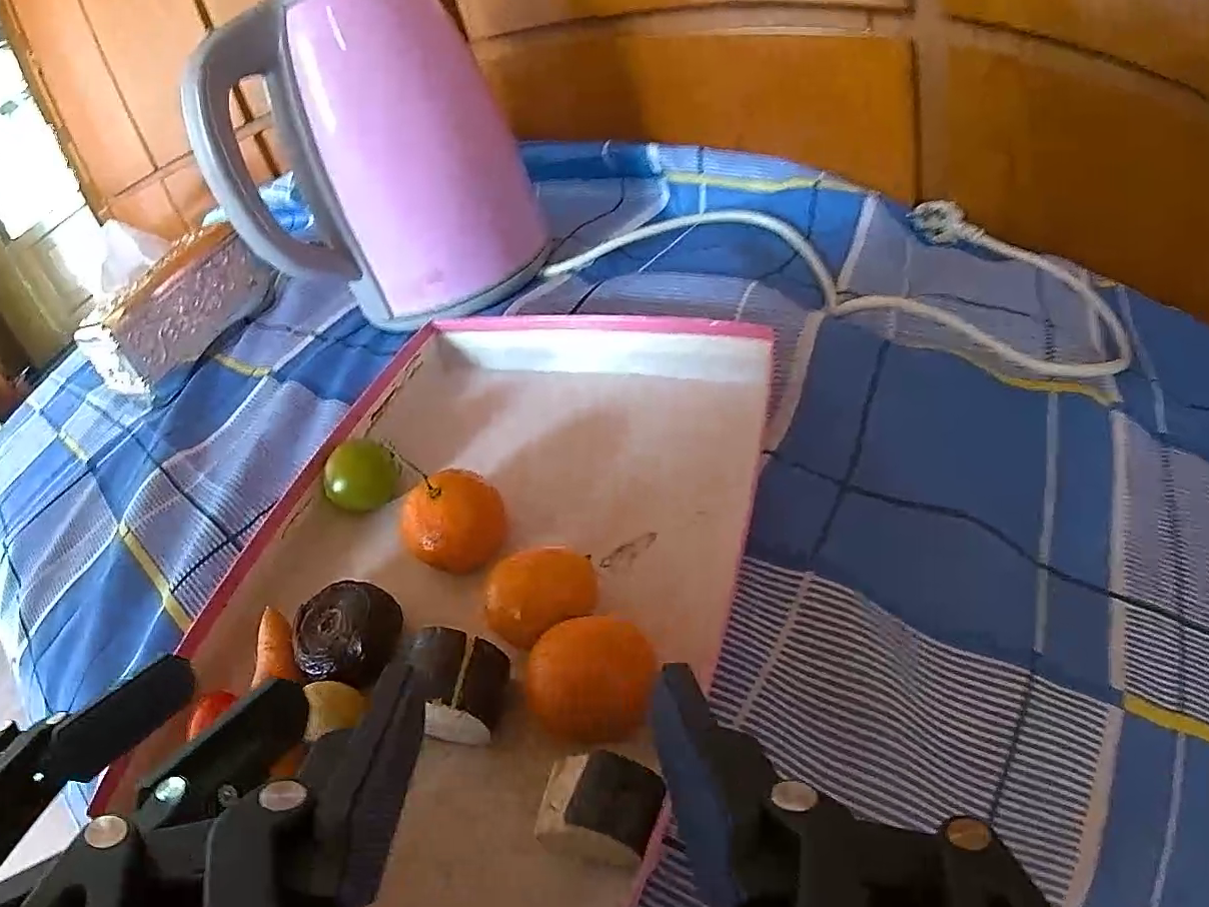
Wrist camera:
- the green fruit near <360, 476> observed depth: 25.9 cm
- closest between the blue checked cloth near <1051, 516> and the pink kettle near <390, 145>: the blue checked cloth
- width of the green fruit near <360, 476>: 3.6 cm
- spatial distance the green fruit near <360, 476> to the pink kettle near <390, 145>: 19.5 cm
